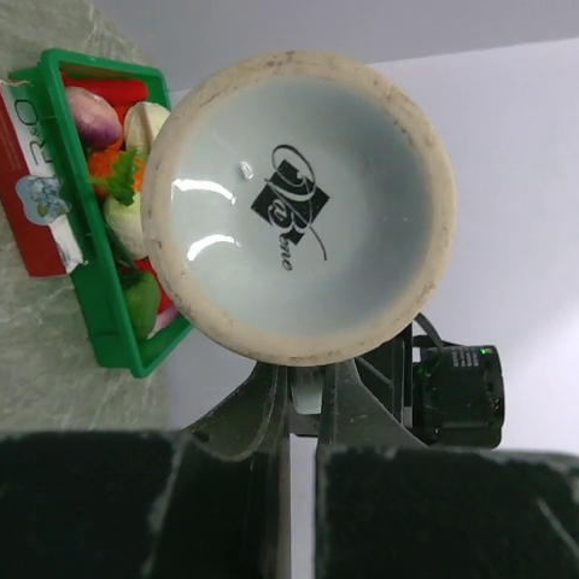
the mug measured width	7 cm
